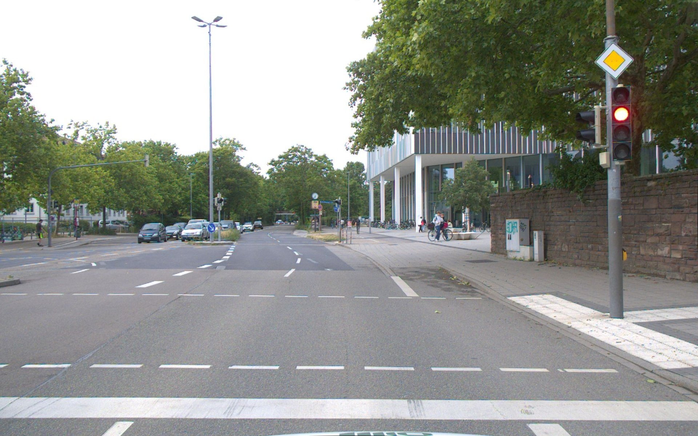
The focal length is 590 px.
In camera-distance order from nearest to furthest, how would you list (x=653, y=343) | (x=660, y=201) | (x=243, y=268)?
(x=653, y=343) < (x=660, y=201) < (x=243, y=268)

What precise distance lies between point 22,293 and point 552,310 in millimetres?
10449

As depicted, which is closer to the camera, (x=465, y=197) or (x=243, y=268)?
(x=243, y=268)

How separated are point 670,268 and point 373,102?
9464 mm

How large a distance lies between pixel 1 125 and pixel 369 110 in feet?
112

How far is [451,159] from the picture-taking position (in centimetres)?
7074

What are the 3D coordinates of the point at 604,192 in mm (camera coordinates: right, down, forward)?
(6749, -568, 15898)

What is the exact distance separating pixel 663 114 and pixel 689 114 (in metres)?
0.81

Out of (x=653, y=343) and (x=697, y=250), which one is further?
(x=697, y=250)

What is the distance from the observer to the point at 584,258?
17.1 meters

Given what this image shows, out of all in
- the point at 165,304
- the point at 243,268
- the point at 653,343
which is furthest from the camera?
the point at 243,268

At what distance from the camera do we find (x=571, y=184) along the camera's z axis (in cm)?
1712

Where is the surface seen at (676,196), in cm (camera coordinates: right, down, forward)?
(715, -37, 1306)

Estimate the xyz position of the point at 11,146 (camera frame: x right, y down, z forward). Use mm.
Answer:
(-24721, -4692, 42220)

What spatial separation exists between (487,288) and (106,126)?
6642 centimetres

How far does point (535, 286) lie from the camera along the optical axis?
13.1 metres

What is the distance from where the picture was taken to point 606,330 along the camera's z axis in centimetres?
823

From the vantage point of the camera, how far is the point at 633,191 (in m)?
14.6

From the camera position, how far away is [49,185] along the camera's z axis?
4637 cm

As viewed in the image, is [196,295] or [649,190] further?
[649,190]

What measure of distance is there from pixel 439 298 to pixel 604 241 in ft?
21.5

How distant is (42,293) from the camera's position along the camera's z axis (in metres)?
12.3

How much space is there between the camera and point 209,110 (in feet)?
130
